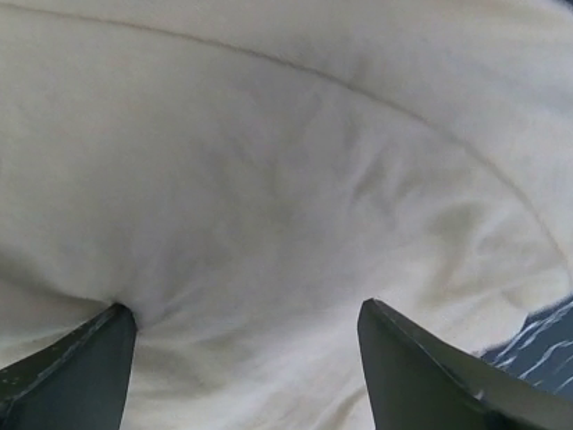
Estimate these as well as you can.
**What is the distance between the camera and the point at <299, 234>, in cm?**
15.3 cm

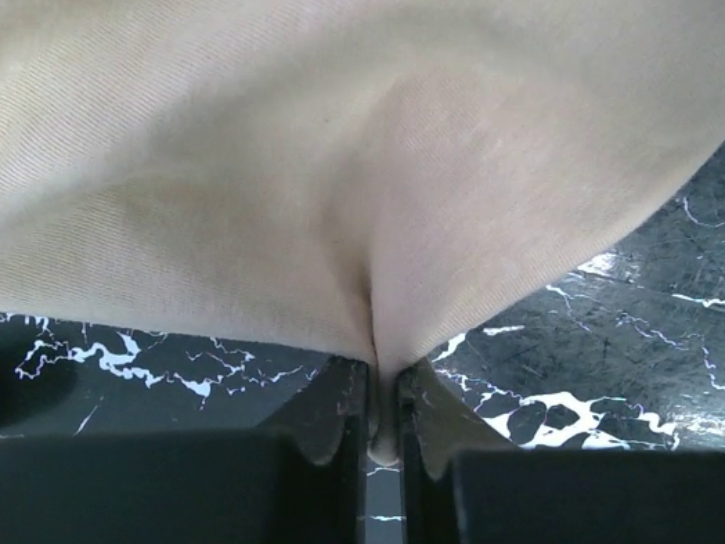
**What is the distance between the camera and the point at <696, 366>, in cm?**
15.1 cm

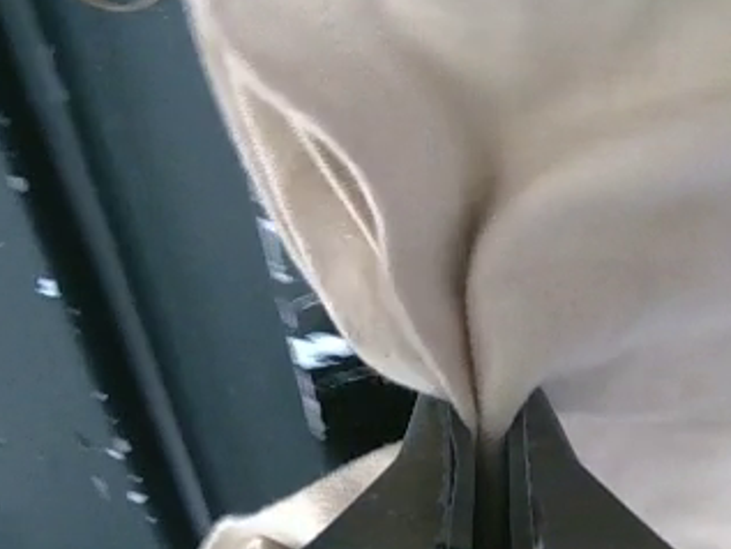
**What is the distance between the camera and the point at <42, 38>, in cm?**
16.3 cm

